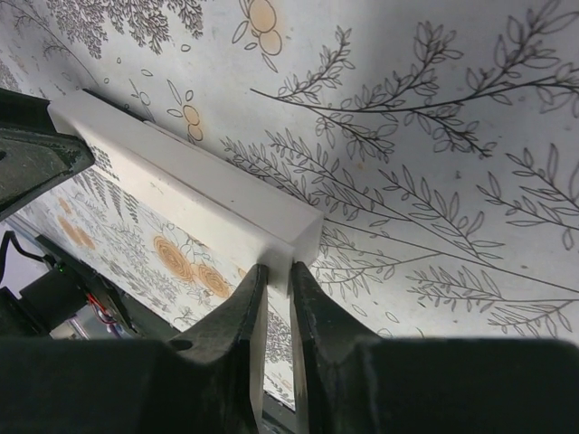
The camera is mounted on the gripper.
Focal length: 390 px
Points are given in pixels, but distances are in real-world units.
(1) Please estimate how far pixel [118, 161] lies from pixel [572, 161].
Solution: They're about 6.4 inches apart.
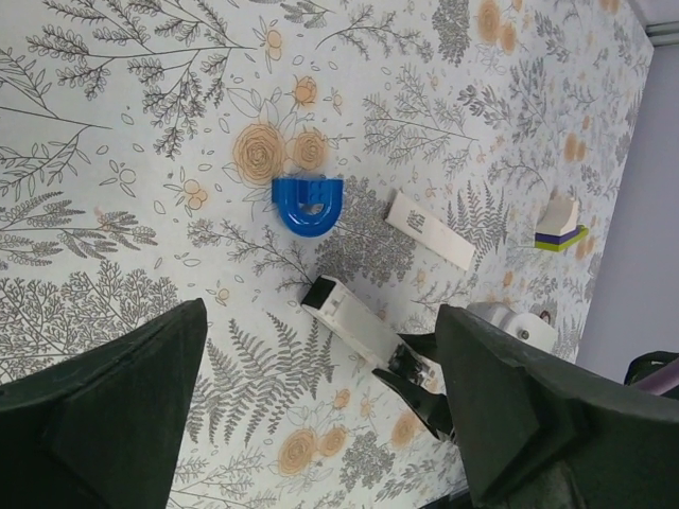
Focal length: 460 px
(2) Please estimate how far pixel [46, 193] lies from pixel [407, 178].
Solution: They're about 10.8 inches apart.
